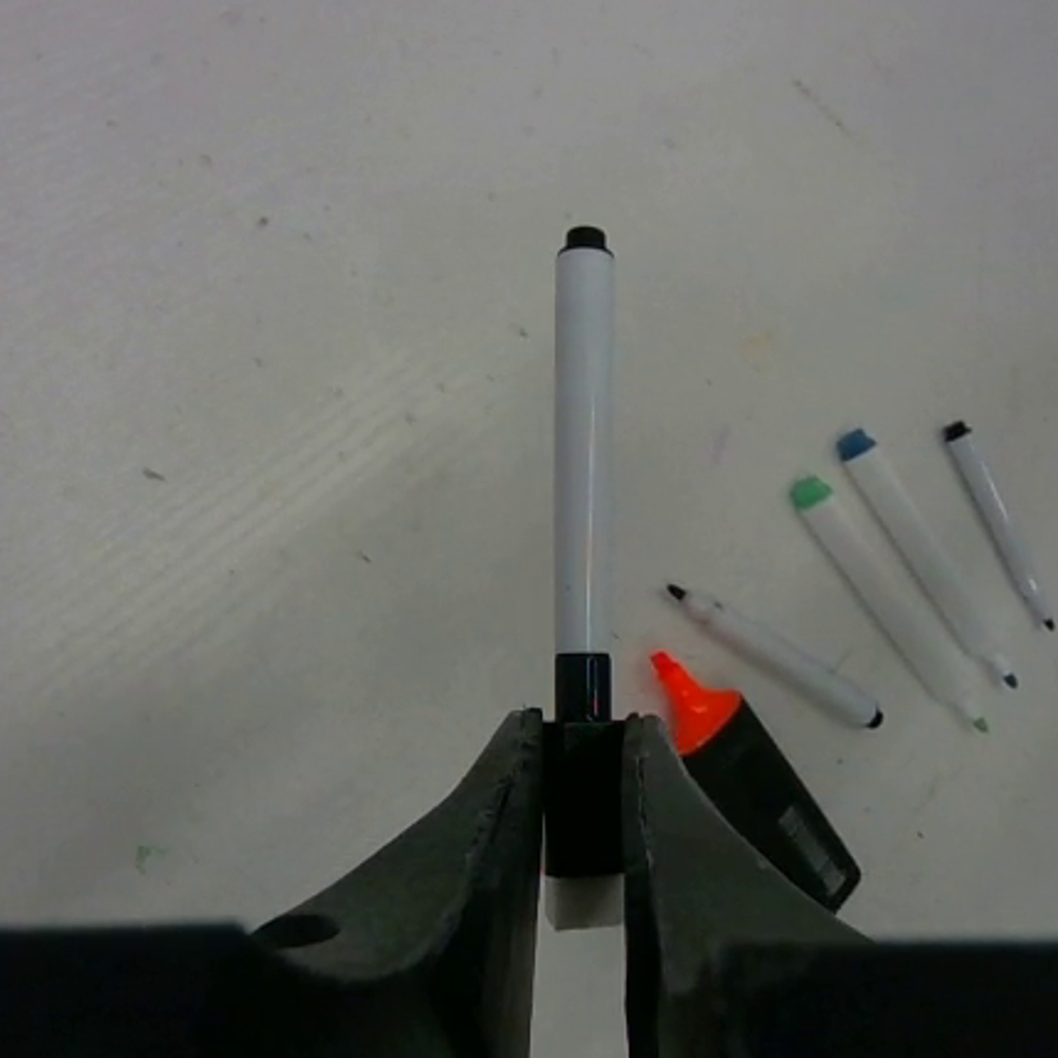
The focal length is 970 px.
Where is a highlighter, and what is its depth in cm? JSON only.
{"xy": [763, 783], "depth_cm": 28.3}
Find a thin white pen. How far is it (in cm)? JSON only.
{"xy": [583, 462], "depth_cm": 15.2}
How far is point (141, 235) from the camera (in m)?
0.236
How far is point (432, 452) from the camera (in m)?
0.264
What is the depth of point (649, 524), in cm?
29.3
